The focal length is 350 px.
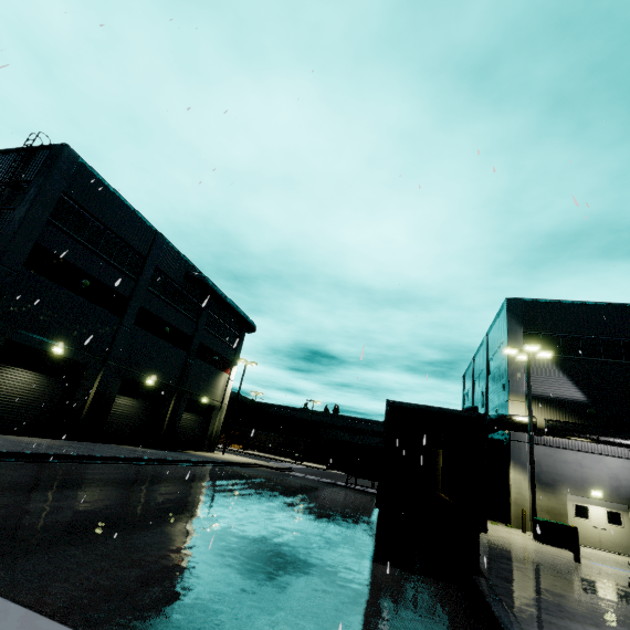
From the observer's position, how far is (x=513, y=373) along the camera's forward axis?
24.2 m

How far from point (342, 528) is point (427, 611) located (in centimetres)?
630

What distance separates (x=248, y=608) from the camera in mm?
5189

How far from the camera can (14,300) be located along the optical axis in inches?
685

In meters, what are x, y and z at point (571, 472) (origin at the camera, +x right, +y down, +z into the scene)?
(15.37, 9.43, 21.49)

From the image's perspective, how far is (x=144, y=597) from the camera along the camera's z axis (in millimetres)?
4897

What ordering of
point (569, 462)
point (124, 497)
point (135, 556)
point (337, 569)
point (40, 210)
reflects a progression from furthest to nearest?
point (569, 462) → point (40, 210) → point (124, 497) → point (337, 569) → point (135, 556)

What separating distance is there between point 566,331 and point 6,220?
113ft

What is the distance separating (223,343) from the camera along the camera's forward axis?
36.5 m

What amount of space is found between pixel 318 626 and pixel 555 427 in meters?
21.6

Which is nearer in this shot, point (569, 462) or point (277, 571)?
point (277, 571)

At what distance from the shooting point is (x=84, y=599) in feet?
14.9

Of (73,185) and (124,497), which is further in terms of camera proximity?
(73,185)

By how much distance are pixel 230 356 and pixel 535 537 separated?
29.3 meters

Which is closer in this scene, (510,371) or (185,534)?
(185,534)

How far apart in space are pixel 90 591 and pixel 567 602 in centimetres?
933

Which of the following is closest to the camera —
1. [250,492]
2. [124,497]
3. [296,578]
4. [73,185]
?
[296,578]

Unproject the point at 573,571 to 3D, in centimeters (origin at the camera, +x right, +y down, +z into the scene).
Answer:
(812, 809, 1133)

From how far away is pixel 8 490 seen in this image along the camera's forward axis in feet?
28.9

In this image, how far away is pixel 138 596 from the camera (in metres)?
4.90

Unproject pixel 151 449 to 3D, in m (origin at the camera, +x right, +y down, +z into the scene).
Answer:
(-12.03, 9.88, 25.99)

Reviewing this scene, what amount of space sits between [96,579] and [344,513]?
12.6 m

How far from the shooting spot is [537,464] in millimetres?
22025
